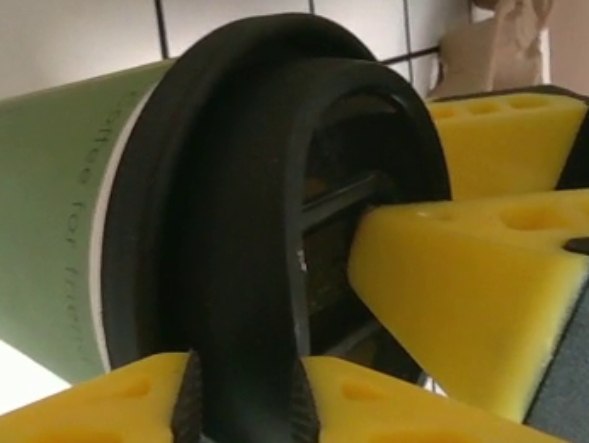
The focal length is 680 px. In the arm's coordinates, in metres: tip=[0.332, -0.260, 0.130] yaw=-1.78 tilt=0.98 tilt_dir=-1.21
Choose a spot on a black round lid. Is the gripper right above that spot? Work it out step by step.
Black round lid: at (232, 222)
Going straight down, the gripper lands at: (237, 382)
Gap right in the image ≈ -0.002 m
Gap up in the image ≈ 0.023 m
Image right, in the arm's axes = (cos(yaw), sin(yaw)) = (cos(-1.78), sin(-1.78)) = (-0.208, -0.978)
Image up, in the arm's axes = (-sin(yaw), cos(yaw)) = (0.978, -0.208)
Move = gap right · image right + gap up · image up = -0.002 · (-0.208, -0.978) + 0.023 · (0.978, -0.208) = (0.023, -0.003) m
New position = tip + move = (0.332, -0.260) + (0.023, -0.003) = (0.355, -0.263) m
Distance to move = √(0.023² + (-0.003)²) = 0.023 m
Lined up (within 0.02 m)? 0.023 ≥ 0.02, so no
